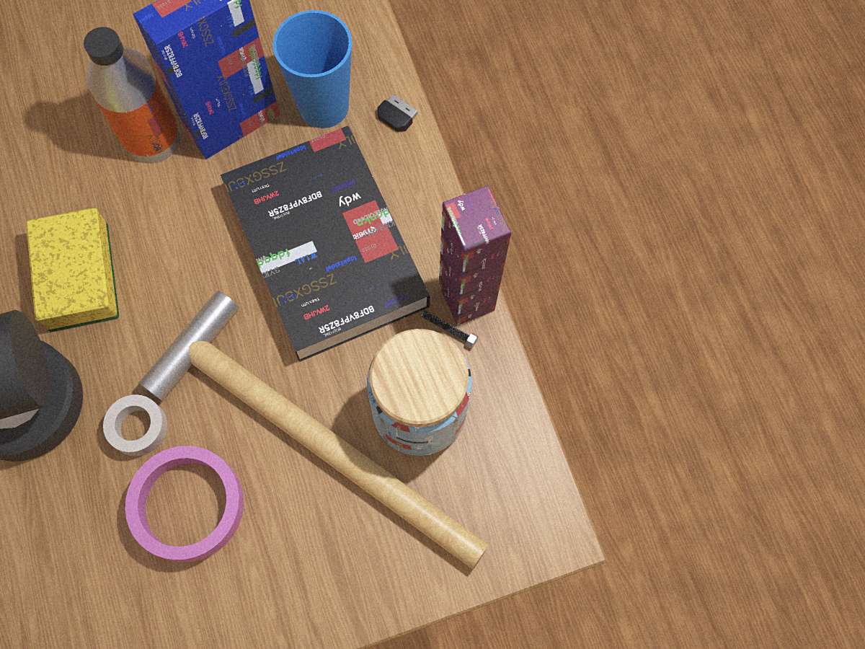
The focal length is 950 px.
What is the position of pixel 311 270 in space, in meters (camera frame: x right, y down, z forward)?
(-0.112, -0.050, 0.882)

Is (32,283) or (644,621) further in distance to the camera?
(644,621)

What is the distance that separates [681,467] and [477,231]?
3.776 ft

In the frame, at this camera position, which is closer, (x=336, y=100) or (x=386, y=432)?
(x=386, y=432)

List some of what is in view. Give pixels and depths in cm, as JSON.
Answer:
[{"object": "bolt", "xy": [451, 329], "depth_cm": 88.9}, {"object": "box", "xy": [210, 68], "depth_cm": 84.0}]

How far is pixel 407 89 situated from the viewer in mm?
983

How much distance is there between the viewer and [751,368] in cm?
181.4

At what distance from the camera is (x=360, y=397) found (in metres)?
0.877

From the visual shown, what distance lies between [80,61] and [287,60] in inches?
9.48

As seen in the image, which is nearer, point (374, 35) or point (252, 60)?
point (252, 60)

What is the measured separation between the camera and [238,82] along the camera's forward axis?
2.895 ft

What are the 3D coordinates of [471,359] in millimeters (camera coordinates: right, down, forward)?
(37, 33, 890)

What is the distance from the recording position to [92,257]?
2.887ft

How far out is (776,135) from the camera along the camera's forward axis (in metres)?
1.977

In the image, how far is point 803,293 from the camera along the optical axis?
1.864 m

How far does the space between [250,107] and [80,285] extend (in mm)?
234

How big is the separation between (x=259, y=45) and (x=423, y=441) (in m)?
0.384

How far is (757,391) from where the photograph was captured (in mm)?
1799
